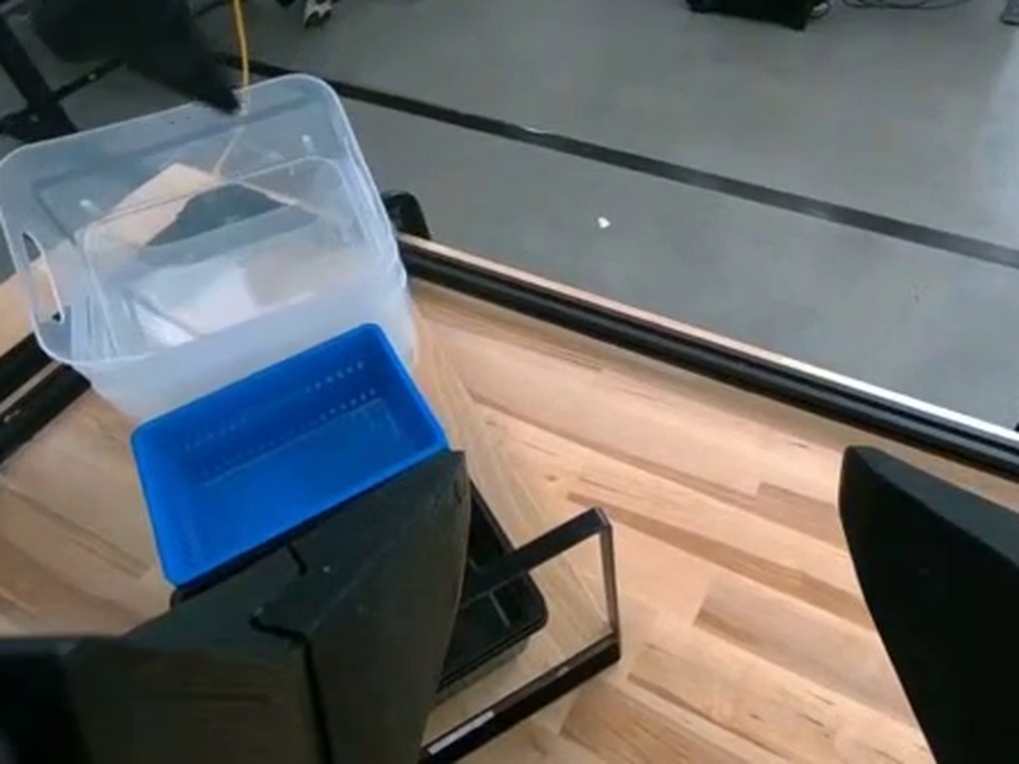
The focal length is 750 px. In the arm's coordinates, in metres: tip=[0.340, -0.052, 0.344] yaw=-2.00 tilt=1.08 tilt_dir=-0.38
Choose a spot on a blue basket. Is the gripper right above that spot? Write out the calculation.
Blue basket: pixel (260, 455)
Where the gripper would land: below the picture
Offset right in the picture: about -0.261 m
Offset up in the picture: about 0.212 m
Picture right, in the arm's axes = (cos(yaw), sin(yaw)) = (cos(-2.00), sin(-2.00)) = (-0.416, -0.909)
Picture up, in the arm's axes = (-sin(yaw), cos(yaw)) = (0.909, -0.416)
Move = offset right * picture right + offset up * picture up = -0.261 * (-0.416, -0.909) + 0.212 * (0.909, -0.416) = (0.301, 0.149) m
Goal = tip + move = (0.340, -0.052) + (0.301, 0.149) = (0.641, 0.097) m
Distance to move = sqrt(0.301^2 + 0.149^2) = 0.336 m
Lined up (within 0.02 m)? 0.336 >= 0.02, so no
